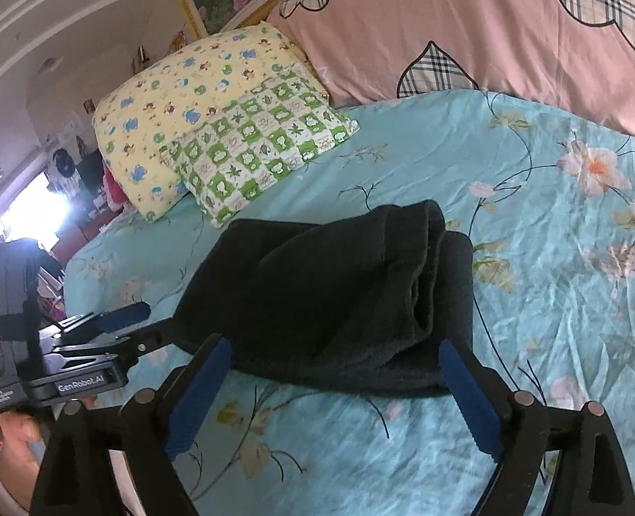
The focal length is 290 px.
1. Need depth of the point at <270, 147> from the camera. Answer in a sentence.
I'd say 19.9 in.
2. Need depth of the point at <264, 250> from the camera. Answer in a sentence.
I'd say 10.2 in.
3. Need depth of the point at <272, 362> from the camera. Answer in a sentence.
I'd say 7.3 in.
